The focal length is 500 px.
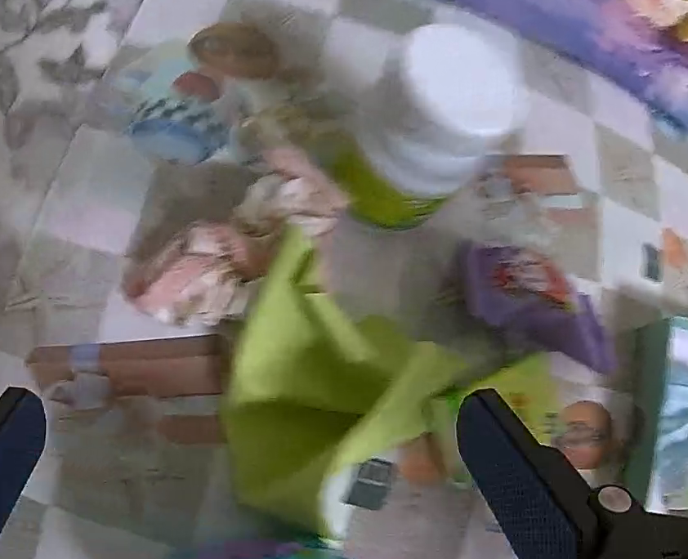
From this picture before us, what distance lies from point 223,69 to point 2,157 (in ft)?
0.429

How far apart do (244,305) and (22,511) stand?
142mm

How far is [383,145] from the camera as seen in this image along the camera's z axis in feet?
0.609

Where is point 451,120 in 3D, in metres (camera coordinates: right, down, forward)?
(0.037, -0.052, 0.159)

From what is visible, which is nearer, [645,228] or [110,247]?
[110,247]

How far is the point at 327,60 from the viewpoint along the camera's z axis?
0.273m

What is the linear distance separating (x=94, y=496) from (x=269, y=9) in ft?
0.937

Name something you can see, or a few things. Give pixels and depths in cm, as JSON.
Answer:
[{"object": "green cloth", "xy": [316, 401], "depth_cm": 21.0}, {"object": "worktop", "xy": [120, 516], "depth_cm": 18.8}]

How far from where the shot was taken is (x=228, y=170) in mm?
240

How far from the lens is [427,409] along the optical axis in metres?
0.212

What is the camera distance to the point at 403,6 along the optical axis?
302 mm

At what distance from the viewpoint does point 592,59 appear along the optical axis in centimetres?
32.9

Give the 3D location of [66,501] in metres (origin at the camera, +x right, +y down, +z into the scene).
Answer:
(-0.118, 0.102, 0.182)

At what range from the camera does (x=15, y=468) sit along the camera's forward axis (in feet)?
0.264

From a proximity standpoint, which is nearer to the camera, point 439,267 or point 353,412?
point 353,412

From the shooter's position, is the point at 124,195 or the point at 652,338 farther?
the point at 652,338

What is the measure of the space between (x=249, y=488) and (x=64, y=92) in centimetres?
22.4

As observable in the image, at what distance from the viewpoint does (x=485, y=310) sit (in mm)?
223
